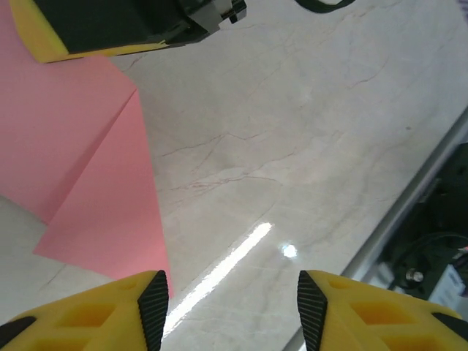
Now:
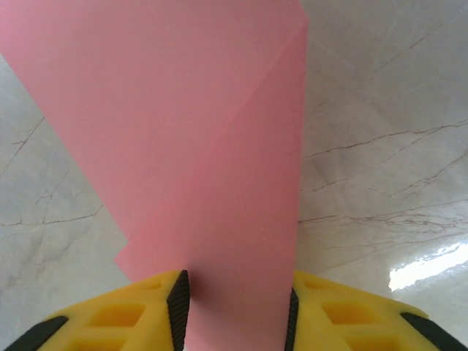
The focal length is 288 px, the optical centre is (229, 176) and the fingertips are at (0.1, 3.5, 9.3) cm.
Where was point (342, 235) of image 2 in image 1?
[167, 198]
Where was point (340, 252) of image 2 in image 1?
[167, 207]
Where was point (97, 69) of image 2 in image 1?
out of view
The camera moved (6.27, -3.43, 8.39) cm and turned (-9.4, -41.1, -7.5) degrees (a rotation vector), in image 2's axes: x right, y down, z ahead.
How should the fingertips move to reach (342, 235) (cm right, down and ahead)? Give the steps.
In image 1: (167, 198)
Lens distortion: small
Corrected for the turn = (167, 198) rotated by (9.4, 41.1, 7.5) degrees = (389, 154)
Disparity in y = 154 - 235 = -81 px
Pixels from centre = 154 - 176 = -22 px
Depth = (focal length * move down - pixels from centre * move ahead) / disparity = (288 * (-3.43) - (-22) * 8.39) / (-81) = (-987.84 - (-184.58)) / (-81) = -803.26 / (-81) = 9.9 cm
Right of the camera = (x - centre x) * depth / focal length = (342 - 229) * 9.9 / 288 = 3.9 cm
Down from the camera = (y - centre y) * depth / focal length = (235 - 176) * 9.9 / 288 = 2.0 cm
From the fingertips = (right, down, depth) - fingertips = (3.9, 2.0, 9.9) - (0.1, 3.5, 9.3) = (3.8, -1.5, 0.6) cm
If I closed now, would that point be between the fingertips? maybe
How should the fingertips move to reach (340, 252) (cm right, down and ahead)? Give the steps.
In image 1: (167, 207)
Lens distortion: small
Corrected for the turn = (167, 207) rotated by (9.4, 41.1, 7.5) degrees = (387, 164)
Disparity in y = 164 - 252 = -88 px
Pixels from centre = 164 - 176 = -12 px
Depth = (focal length * move down - pixels from centre * move ahead) / disparity = (288 * (-3.43) - (-12) * 8.39) / (-88) = (-987.84 - (-100.68)) / (-88) = -887.16 / (-88) = 10.1 cm
Right of the camera = (x - centre x) * depth / focal length = (340 - 229) * 10.1 / 288 = 3.9 cm
Down from the camera = (y - centre y) * depth / focal length = (252 - 176) * 10.1 / 288 = 2.7 cm
From the fingertips = (right, down, depth) - fingertips = (3.9, 2.7, 10.1) - (0.1, 3.5, 9.3) = (3.8, -0.8, 0.8) cm
If I closed now, would that point be between the fingertips? maybe
